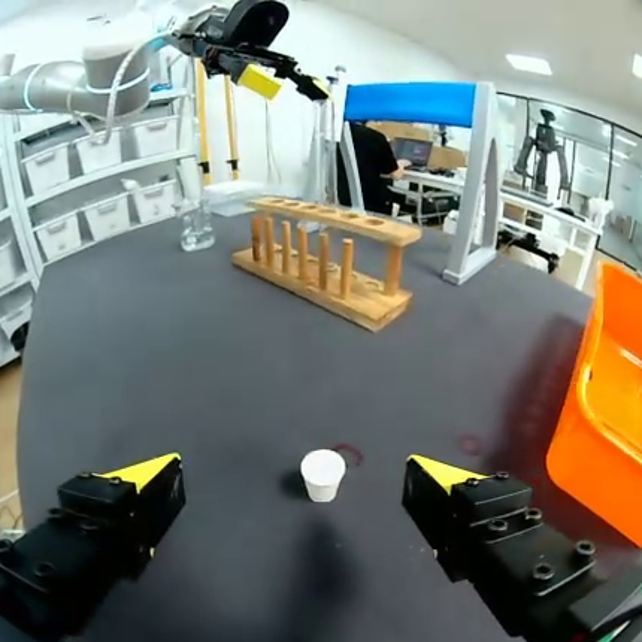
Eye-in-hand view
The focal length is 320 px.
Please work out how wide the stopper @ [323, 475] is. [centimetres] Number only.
2.1
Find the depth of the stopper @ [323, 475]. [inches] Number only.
5.7
